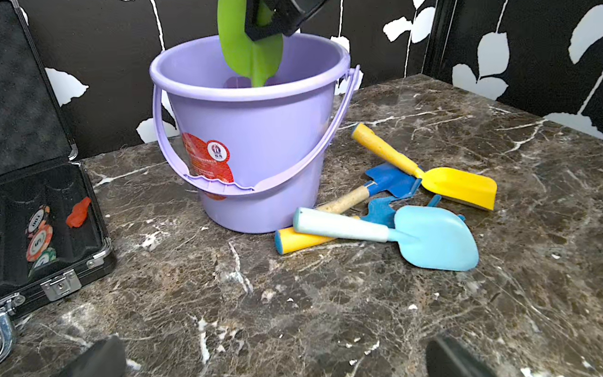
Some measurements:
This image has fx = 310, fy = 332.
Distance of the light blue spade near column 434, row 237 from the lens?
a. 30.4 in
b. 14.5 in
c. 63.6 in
b
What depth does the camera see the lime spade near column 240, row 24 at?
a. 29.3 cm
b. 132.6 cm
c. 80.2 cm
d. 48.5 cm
a
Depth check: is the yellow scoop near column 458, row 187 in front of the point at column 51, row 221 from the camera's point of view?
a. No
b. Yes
a
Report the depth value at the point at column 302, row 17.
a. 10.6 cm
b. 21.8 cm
b
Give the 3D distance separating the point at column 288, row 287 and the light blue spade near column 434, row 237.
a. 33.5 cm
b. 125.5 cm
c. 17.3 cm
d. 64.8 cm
c
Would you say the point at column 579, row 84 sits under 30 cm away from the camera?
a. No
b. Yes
a
